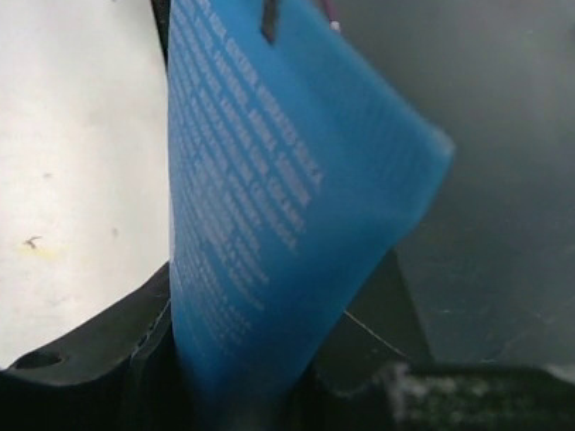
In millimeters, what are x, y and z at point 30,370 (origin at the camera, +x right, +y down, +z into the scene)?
(-31, 19, 65)

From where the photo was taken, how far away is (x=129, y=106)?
39.0 centimetres

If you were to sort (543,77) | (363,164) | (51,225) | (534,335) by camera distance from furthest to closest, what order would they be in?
(543,77), (534,335), (51,225), (363,164)

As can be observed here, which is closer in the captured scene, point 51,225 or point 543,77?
point 51,225

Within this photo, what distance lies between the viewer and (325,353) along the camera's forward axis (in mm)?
78

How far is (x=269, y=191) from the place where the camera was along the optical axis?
0.055m

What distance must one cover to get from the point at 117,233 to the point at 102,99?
0.340 feet

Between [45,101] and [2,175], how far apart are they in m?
0.064

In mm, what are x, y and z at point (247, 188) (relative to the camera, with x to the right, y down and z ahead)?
(-4, -3, 57)

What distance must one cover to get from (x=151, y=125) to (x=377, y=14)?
10.17 inches

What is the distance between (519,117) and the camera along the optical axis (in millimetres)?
528

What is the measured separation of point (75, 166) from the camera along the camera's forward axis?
35.7 centimetres

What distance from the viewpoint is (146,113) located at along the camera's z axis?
39.1 cm

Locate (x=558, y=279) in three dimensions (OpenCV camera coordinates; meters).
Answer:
(0.217, 0.051, 0.457)

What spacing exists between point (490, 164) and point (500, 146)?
27mm

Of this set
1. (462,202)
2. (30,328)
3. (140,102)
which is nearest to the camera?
(30,328)

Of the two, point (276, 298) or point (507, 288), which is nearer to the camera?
point (276, 298)

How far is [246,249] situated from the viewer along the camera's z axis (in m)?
0.061

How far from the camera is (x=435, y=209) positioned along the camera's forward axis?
1.459ft

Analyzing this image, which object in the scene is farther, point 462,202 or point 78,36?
point 462,202

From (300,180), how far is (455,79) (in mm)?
508

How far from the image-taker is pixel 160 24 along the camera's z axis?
0.431 m
